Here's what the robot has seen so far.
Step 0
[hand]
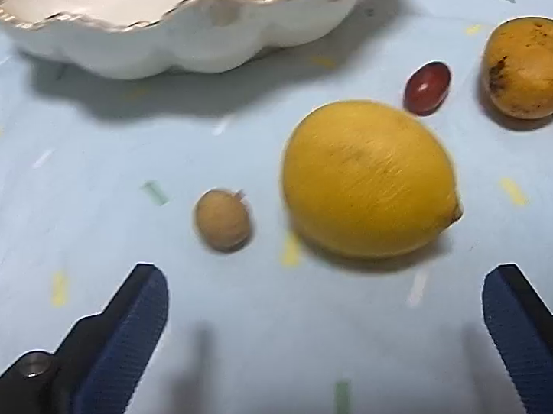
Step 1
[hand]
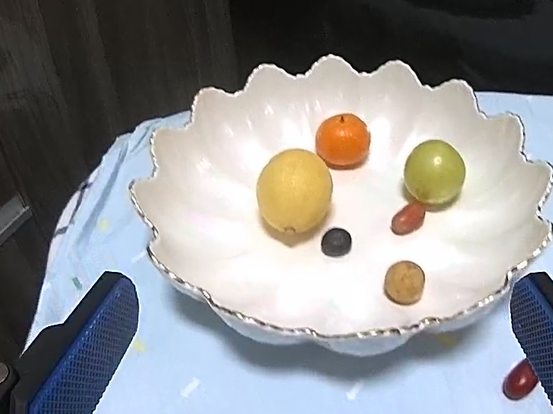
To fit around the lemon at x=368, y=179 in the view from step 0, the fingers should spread 5.7 centimetres.
